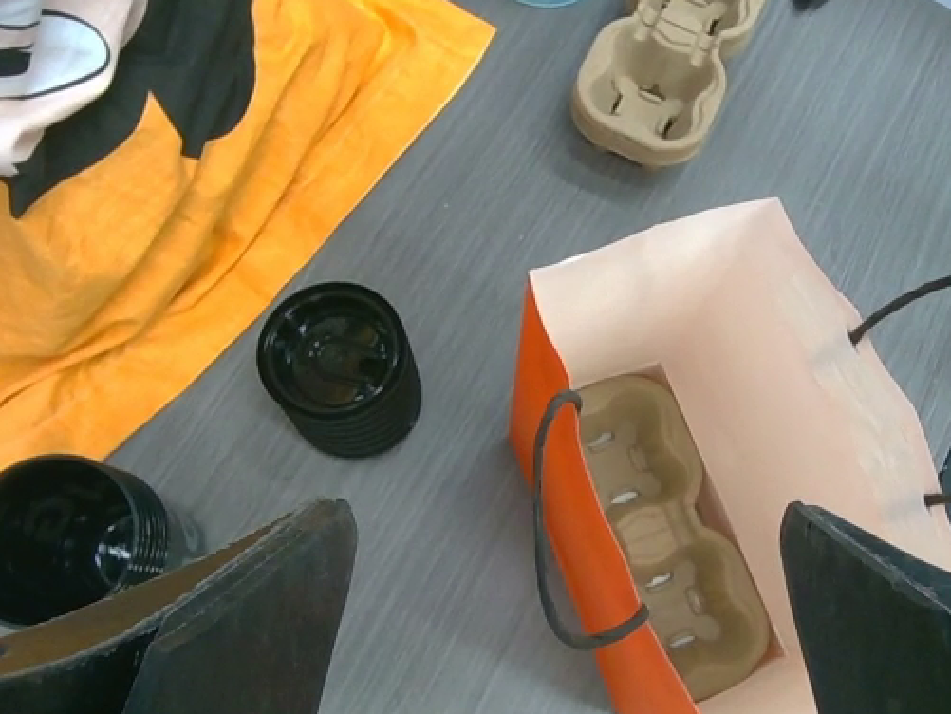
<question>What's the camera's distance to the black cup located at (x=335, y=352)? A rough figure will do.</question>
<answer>Around 0.46 m.</answer>
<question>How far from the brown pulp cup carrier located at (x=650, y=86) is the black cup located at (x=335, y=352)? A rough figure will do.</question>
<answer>Around 0.34 m.</answer>
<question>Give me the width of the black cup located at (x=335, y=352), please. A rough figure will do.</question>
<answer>Around 0.08 m.</answer>
